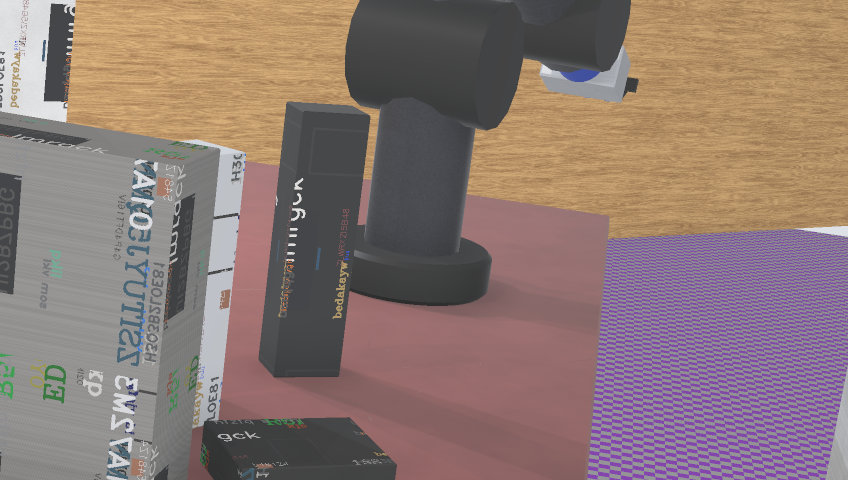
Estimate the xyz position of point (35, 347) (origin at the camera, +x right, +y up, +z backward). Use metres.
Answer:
(-0.201, -0.056, -0.846)

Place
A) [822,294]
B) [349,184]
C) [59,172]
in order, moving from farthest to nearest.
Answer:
[822,294] → [349,184] → [59,172]

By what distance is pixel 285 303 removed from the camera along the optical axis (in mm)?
1095

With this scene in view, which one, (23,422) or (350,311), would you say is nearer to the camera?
(23,422)

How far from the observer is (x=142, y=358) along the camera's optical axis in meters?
0.834

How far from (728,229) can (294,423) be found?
4.365 meters

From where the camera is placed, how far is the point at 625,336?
3842 mm

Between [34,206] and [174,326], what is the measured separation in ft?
0.307

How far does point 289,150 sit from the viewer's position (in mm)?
1088

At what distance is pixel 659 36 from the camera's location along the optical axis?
4777 millimetres

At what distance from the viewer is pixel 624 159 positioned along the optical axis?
482.1 cm

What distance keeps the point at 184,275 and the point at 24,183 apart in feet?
0.306

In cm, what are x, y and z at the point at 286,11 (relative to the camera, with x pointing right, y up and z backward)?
(-33.4, 55.5, -398.0)

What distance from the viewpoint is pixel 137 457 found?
2.775 feet

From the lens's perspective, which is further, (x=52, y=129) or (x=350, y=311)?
(x=350, y=311)

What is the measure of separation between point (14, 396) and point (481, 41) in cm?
55.2

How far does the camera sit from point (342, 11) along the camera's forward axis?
13.383 ft

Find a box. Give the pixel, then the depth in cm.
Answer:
(313, 239), 109.0 cm
